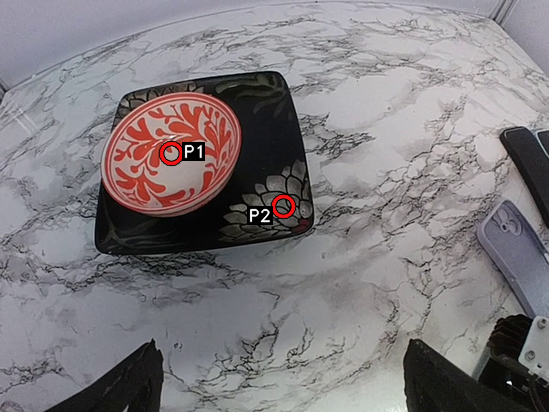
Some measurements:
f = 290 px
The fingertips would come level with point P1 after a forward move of 0.188 metres.
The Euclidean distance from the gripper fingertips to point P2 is 0.161 metres.
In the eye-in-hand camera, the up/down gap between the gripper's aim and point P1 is 0.031 metres up.
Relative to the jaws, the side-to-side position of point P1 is 0.101 metres to the left.
